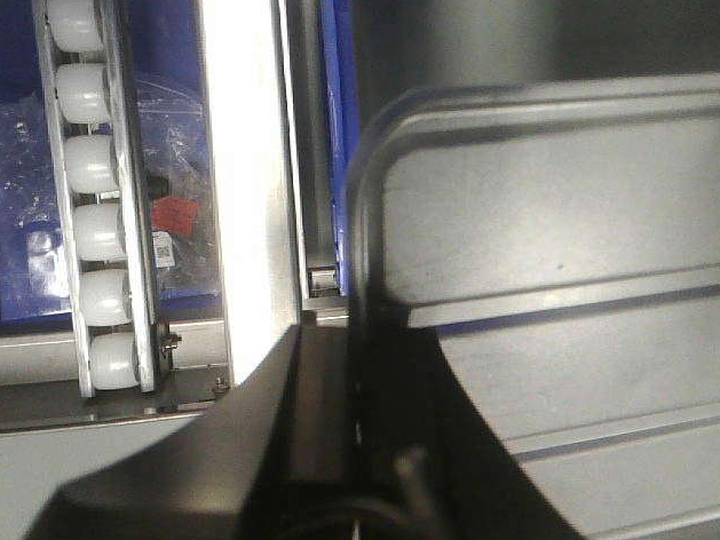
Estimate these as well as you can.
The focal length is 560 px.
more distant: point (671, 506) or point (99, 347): Point (99, 347)
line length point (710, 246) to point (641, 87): 49 millimeters
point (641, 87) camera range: 119 millimeters
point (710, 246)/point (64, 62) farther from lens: Point (64, 62)
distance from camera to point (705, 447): 169 millimeters
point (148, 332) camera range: 309 millimeters
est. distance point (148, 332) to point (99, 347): 26 millimeters
